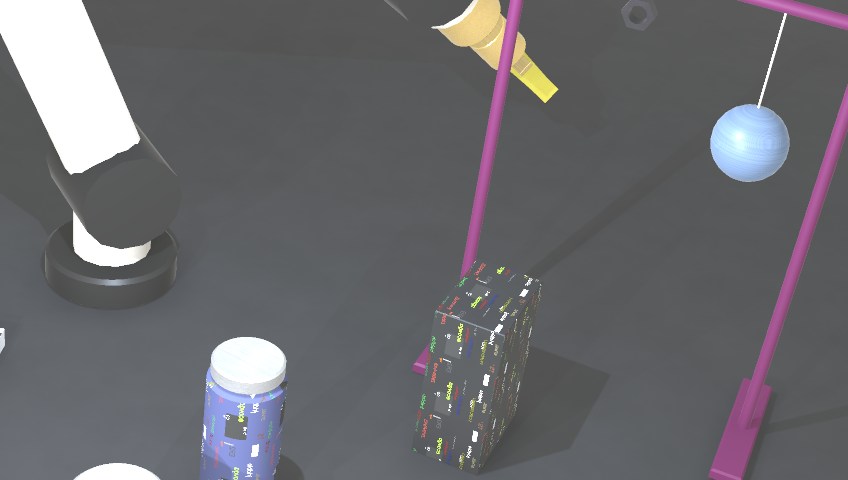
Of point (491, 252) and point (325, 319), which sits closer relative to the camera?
point (325, 319)

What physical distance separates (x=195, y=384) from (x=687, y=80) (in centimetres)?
100.7

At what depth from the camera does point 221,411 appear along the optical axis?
1123mm

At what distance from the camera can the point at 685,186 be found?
70.42 inches

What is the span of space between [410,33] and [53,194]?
675 mm

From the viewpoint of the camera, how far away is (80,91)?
1289 millimetres

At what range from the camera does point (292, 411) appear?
4.323ft

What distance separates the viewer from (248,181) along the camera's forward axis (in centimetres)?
165.5

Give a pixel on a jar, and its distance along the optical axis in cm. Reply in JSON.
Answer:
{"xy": [243, 411], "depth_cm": 111.7}

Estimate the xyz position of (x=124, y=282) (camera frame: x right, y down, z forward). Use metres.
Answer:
(-0.292, 0.041, 1.396)

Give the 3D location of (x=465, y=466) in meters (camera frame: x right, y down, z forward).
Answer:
(0.037, 0.202, 1.277)

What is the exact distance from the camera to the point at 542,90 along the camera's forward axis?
5.328 feet

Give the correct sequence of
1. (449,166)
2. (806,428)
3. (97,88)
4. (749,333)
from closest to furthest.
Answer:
(97,88), (806,428), (749,333), (449,166)

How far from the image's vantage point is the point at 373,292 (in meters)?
1.498

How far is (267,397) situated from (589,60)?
42.87 inches

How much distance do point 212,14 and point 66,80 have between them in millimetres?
773

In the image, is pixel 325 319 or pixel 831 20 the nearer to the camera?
pixel 831 20

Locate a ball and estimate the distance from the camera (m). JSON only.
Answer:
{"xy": [749, 143], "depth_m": 1.204}

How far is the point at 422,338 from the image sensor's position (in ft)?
4.728
